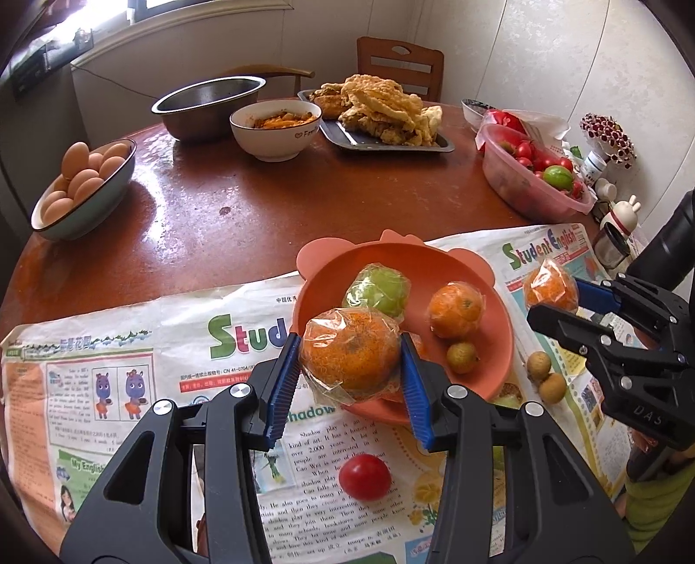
Report the depth value at the point at (378, 146). Reply in plain English. Answer: Seen from the camera, the point at (378, 146) lies at a depth of 31.7 cm.
what depth is the point at (471, 275) at
Reply in plain English. Answer: In this image, the depth of the point at (471, 275) is roughly 20.0 cm.
Given 40 cm, is the point at (128, 237) nearer the camera than that? Answer: yes
how far away is the point at (312, 431) from the camera in this shot
Reply in plain English. Answer: The distance from the camera to the point at (312, 431) is 14.1 cm.
Find the depth of the point at (177, 203). Reply in plain English. Answer: The distance between the lens and the point at (177, 203) is 24.4 cm.
What distance separates the point at (494, 228) from the camera? Reply in plain English. Answer: Measured from the camera, the point at (494, 228) is 28.2 cm away.
